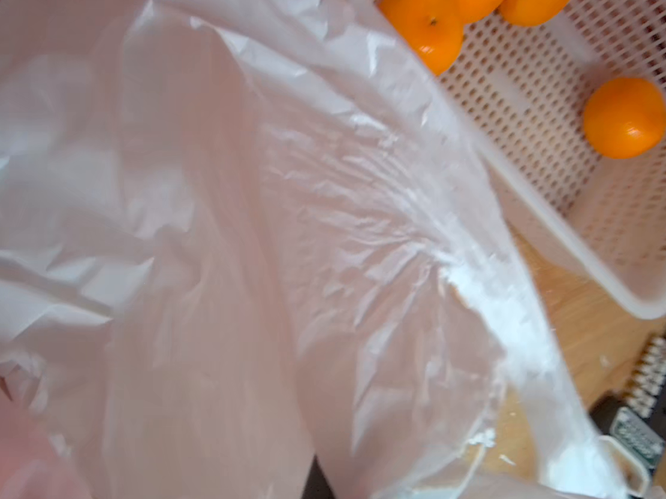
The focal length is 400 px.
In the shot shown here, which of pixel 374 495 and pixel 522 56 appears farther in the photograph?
pixel 522 56

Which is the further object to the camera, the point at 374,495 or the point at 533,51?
the point at 533,51

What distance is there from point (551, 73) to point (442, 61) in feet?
0.561

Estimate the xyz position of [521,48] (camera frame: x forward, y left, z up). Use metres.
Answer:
(0.395, -0.191, 0.192)

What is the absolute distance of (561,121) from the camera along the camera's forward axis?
40.9cm

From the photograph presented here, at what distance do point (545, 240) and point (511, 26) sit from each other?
203 mm

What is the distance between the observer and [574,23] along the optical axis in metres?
0.403

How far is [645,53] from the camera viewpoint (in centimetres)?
39.7

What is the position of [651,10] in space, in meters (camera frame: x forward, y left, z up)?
(0.365, -0.303, 0.213)

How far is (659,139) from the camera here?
0.387m

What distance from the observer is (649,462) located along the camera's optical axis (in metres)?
0.422

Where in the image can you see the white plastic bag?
[195,193]

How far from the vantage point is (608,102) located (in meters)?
0.380

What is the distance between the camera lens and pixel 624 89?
0.375 m

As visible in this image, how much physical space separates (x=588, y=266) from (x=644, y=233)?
0.355 feet

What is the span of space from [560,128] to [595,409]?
0.276 metres

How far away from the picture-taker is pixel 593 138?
15.75 inches
